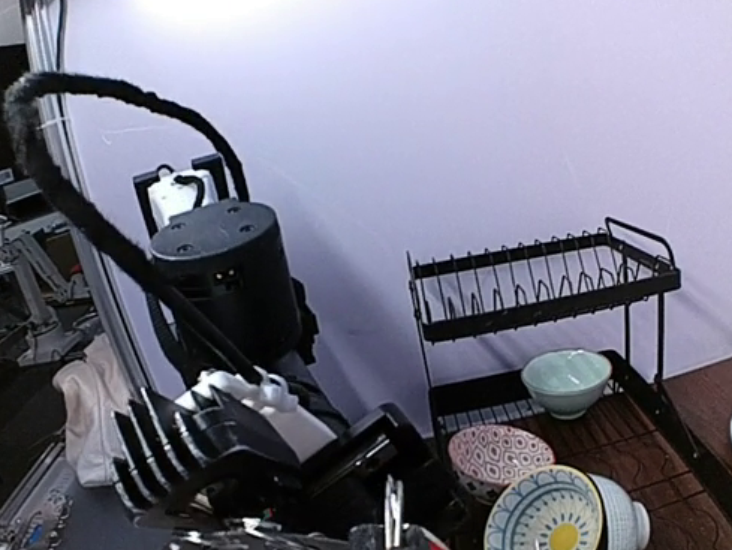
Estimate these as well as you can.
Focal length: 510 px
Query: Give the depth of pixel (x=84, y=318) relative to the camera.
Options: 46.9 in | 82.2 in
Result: 46.9 in
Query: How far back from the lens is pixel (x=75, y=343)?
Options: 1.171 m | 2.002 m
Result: 1.171 m
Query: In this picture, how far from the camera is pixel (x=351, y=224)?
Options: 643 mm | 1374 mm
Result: 643 mm
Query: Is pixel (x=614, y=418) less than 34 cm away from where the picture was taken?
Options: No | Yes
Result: No
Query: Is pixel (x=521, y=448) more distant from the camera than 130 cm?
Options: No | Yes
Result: No
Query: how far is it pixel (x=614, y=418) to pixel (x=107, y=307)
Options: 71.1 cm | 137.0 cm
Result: 71.1 cm
